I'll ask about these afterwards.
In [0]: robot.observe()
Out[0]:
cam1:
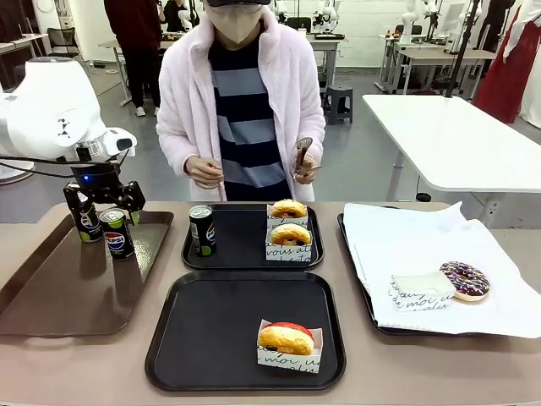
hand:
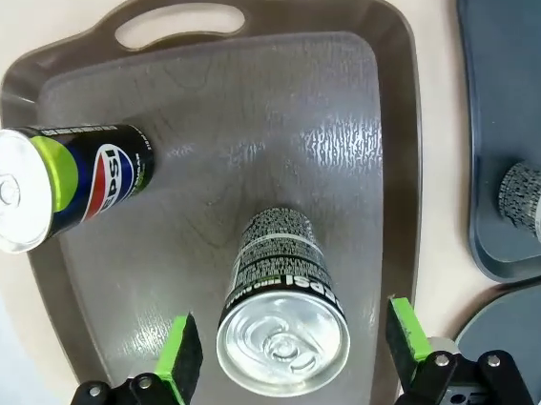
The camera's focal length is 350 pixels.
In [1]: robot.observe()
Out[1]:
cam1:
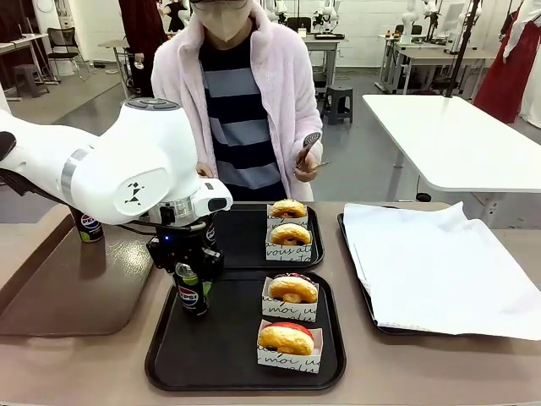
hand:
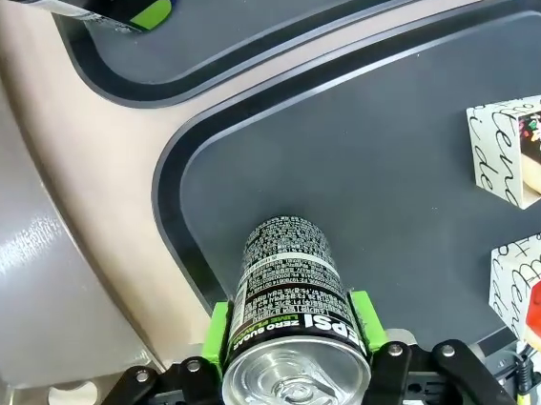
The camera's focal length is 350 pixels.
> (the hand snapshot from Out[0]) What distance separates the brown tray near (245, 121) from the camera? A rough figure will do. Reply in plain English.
Estimated at 22 centimetres.
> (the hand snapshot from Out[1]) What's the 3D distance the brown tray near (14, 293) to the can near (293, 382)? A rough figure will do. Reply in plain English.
My estimate is 27 centimetres.
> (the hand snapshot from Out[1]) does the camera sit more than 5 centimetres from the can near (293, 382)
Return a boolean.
True
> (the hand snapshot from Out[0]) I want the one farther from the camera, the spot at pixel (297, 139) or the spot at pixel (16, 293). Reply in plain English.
The farther one is the spot at pixel (16, 293).
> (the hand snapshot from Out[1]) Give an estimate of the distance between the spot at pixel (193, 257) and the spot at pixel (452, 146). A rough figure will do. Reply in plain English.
Around 18 centimetres.
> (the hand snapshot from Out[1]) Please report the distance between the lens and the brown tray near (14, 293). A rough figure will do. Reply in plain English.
About 24 centimetres.
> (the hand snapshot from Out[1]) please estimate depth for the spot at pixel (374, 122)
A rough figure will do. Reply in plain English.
Around 20 centimetres.
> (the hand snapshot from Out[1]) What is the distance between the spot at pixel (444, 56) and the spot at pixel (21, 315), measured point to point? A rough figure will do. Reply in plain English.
It's about 39 centimetres.
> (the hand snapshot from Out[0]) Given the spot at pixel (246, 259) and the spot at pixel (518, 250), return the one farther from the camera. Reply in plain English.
It would be the spot at pixel (518, 250).
